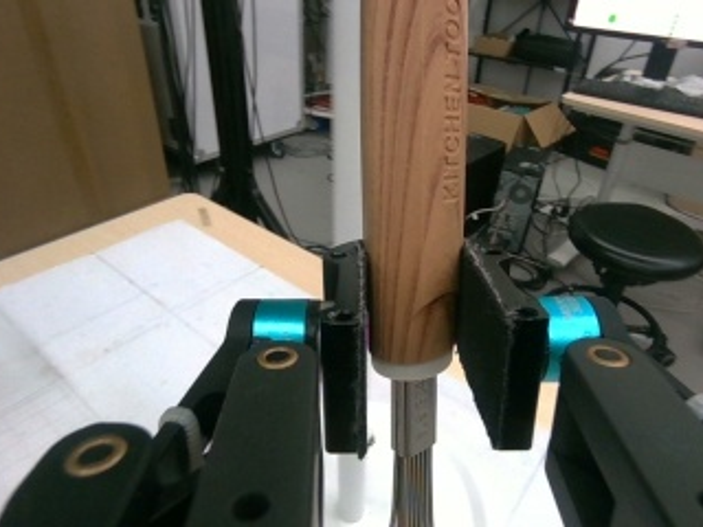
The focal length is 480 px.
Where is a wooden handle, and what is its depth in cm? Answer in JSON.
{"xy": [411, 27], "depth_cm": 8.3}
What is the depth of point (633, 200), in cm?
183.8
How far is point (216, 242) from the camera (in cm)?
67.6
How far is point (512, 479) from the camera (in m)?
0.39
